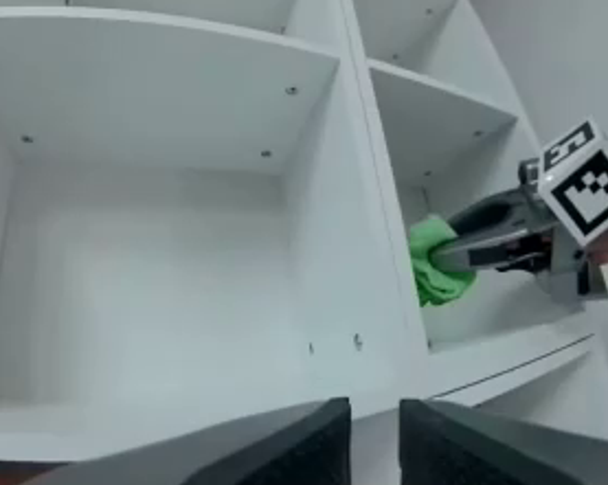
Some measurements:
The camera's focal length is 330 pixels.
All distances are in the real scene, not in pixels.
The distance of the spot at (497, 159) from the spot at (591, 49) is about 0.498 m.
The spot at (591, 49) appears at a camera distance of 0.525 m.
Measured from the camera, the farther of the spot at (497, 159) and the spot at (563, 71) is the spot at (563, 71).
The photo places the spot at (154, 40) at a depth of 0.275 m.
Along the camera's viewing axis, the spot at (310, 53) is 0.306 m out.
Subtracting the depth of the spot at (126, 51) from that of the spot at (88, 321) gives 0.104 m.
